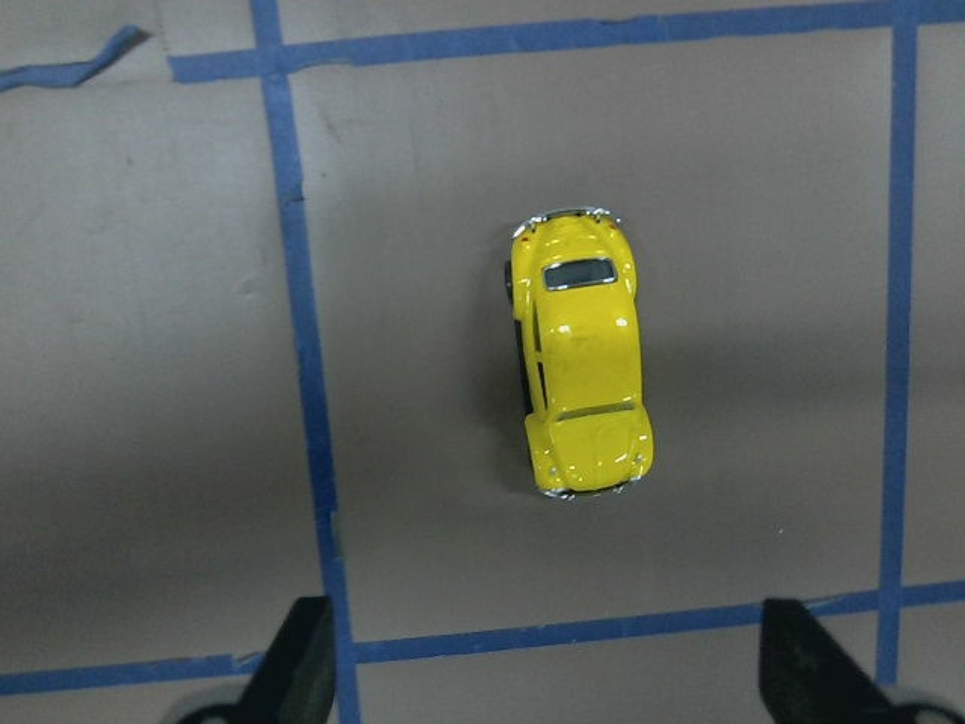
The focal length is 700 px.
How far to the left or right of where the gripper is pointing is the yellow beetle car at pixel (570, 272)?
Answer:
right by 0.6in
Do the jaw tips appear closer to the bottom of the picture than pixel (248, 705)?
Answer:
no
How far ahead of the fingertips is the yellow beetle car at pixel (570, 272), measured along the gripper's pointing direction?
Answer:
3.8in
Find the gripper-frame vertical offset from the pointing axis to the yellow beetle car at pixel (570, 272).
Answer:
up by 3.1in
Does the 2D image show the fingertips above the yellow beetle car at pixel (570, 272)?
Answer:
no
